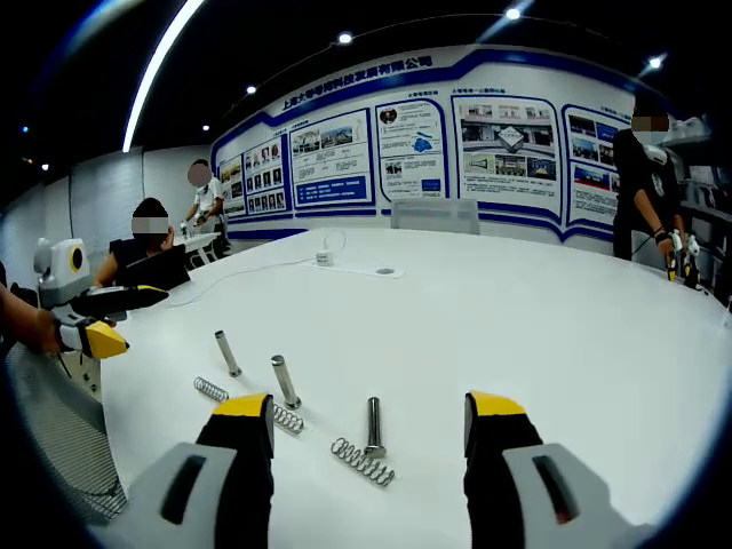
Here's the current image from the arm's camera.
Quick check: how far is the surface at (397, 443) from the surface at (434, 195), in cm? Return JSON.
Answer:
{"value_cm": 218.9}
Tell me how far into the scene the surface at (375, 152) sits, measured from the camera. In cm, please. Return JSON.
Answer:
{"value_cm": 215.0}
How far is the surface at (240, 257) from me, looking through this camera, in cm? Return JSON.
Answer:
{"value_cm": 80.6}
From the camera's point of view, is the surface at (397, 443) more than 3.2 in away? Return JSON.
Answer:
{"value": true}
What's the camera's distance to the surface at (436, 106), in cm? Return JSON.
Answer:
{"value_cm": 169.4}
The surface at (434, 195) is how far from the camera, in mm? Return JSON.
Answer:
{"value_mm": 2056}
